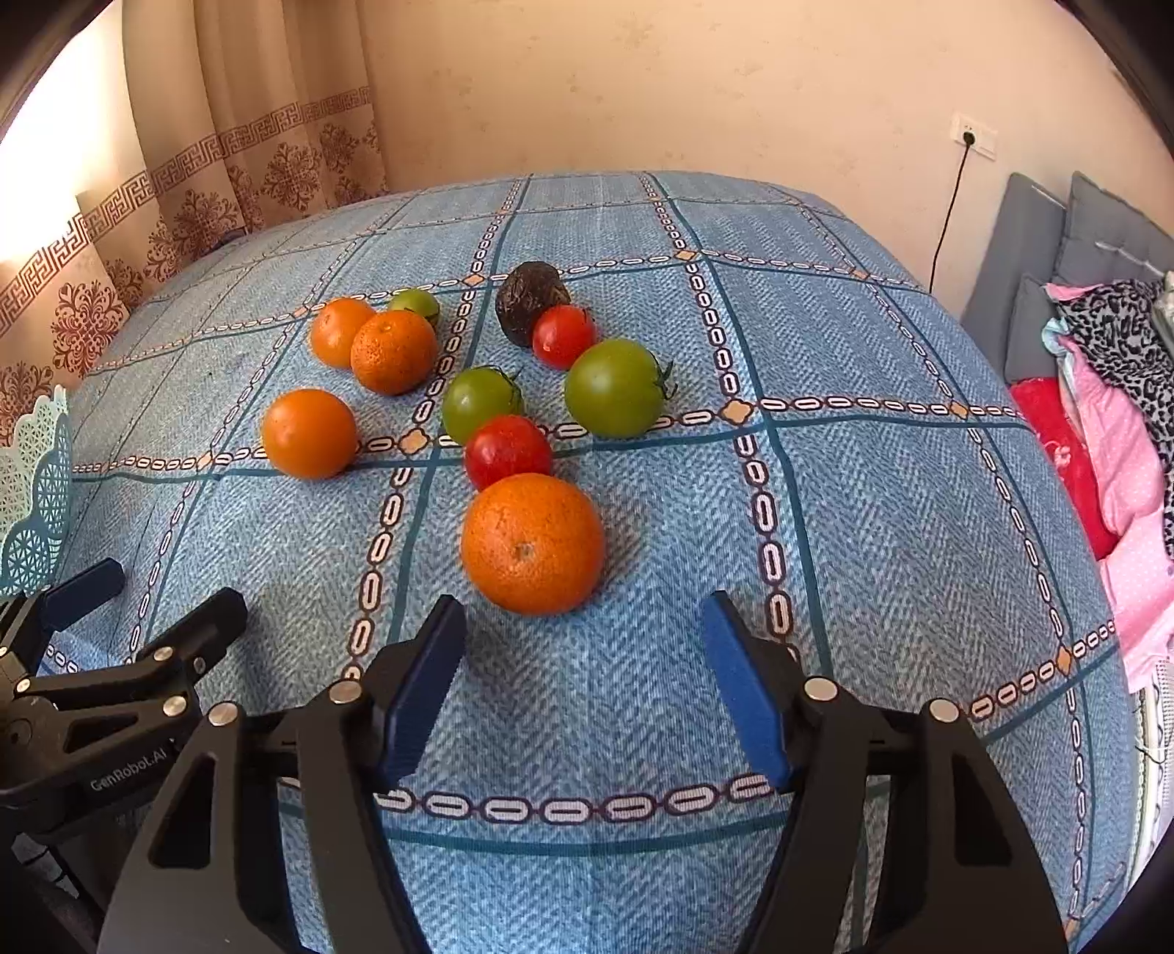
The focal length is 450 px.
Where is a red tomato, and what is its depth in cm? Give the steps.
Pixel: (508, 450)
Edges: (464, 459), (547, 439)
Apparent size = sqrt((547 - 464)^2 + (459 - 439)^2) = 85 px
Physical size ≈ 2.8 cm
Depth = focal length * physical size / apparent size = 450 * 2.8 / 85 = 14.8 cm
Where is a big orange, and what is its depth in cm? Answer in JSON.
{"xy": [534, 544], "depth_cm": 10.9}
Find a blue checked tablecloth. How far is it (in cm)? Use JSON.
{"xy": [881, 514], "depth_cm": 13.1}
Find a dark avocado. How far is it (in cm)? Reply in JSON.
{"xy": [530, 298], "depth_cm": 18.1}
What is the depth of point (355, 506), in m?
0.153
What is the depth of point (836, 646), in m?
0.109
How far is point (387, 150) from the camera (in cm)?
82.3
